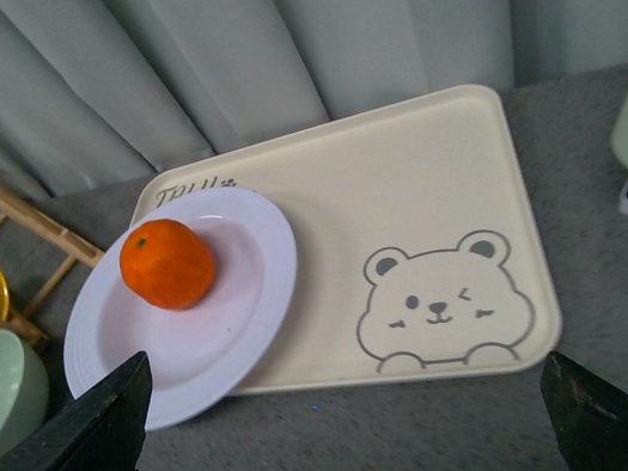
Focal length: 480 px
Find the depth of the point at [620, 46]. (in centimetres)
39.3
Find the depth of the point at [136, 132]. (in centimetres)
49.5
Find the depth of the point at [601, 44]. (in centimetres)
39.7
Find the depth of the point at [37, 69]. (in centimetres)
44.6
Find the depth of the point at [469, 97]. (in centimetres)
43.1
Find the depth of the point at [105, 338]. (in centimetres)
39.9
